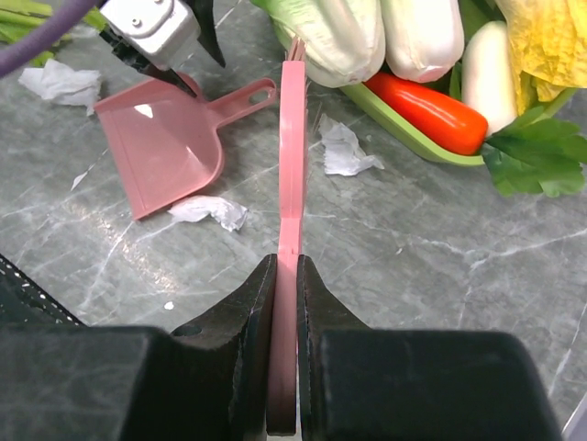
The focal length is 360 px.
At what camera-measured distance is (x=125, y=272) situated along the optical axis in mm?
399

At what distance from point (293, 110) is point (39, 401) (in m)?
0.128

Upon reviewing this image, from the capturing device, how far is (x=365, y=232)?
41.2 cm

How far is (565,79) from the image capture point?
29.5 centimetres

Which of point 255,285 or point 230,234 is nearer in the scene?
point 255,285

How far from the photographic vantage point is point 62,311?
1.282ft

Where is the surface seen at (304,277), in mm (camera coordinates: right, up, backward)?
(1, -19, -116)

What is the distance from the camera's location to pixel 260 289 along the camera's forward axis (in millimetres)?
104

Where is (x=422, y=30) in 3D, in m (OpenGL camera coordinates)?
(0.106, 0.162, -0.310)

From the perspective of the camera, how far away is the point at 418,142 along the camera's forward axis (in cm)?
34.8

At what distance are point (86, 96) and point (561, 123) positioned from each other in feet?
1.563

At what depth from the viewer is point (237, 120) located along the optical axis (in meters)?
0.424

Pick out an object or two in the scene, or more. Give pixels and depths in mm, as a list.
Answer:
- pink brush (292, 137): 142 mm
- scrap (345, 152): 416 mm

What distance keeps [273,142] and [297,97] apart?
0.283 meters

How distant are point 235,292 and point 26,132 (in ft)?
1.478

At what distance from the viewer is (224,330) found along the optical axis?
0.074 metres

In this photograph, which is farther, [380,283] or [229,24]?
[229,24]

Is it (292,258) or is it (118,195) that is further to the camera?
(118,195)
